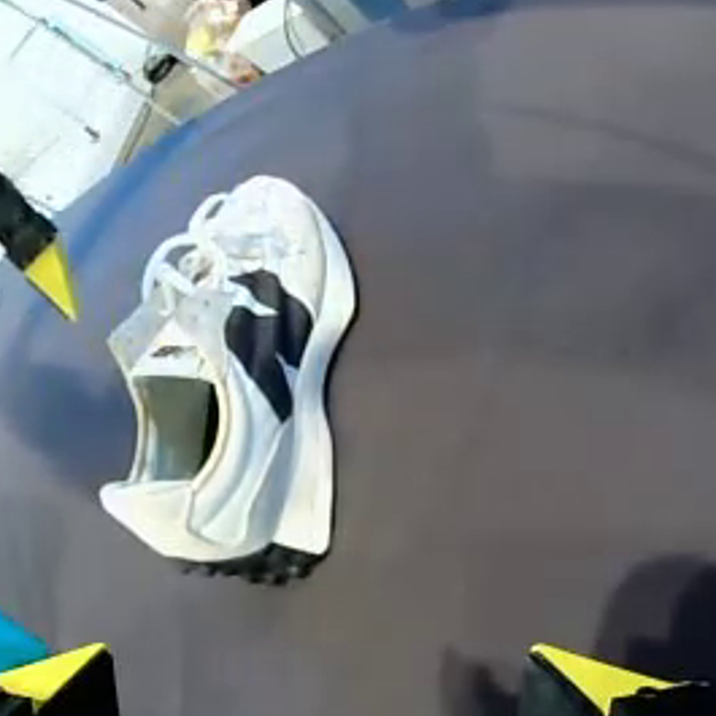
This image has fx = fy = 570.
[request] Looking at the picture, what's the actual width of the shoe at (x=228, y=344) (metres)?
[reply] Something like 0.123 metres.
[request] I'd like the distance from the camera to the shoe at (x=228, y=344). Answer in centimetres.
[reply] The shoe at (x=228, y=344) sits about 30.1 centimetres away.
